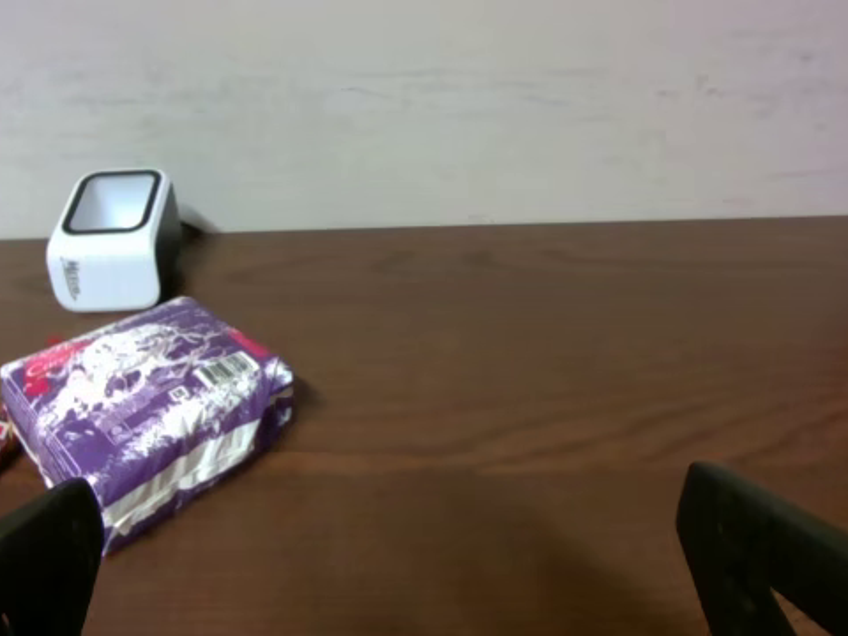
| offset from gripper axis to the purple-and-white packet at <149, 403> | Left 113 millimeters, then down 85 millimeters |
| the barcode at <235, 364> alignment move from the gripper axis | Left 79 millimeters, then down 82 millimeters |
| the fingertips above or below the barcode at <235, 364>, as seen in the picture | Below |
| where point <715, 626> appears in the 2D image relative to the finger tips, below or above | Below |
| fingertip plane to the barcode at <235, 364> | 200 millimeters |
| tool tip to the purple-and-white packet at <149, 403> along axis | 165 millimeters |
